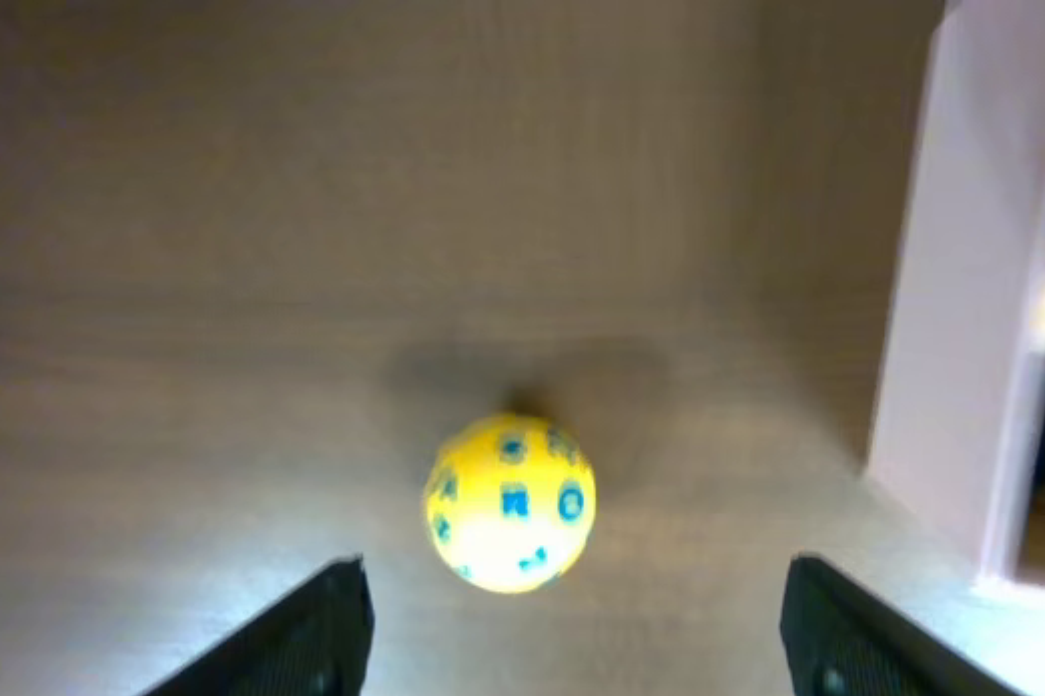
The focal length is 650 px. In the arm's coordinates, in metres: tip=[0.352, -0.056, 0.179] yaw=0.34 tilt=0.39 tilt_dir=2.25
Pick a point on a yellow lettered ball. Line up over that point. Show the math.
Yellow lettered ball: pixel (510, 492)
Going straight down, the gripper lands at: (638, 403)
Offset right in the image ≈ -0.041 m
Offset up in the image ≈ -0.024 m
Image right, in the arm's axes = (cos(yaw), sin(yaw)) = (cos(0.34), sin(0.34)) = (0.943, 0.333)
Image up, in the arm's axes = (-sin(yaw), cos(yaw)) = (-0.333, 0.943)
Move = offset right · image right + offset up · image up = -0.041 · (0.943, 0.333) + (-0.024) · (-0.333, 0.943) = (-0.031, -0.036) m
New position = tip + move = (0.352, -0.056) + (-0.031, -0.036) = (0.321, -0.092) m
Distance to move = √((-0.031)² + (-0.036)²) = 0.048 m
Lined up already (within 0.02 m)? 0.048 ≥ 0.02, so no
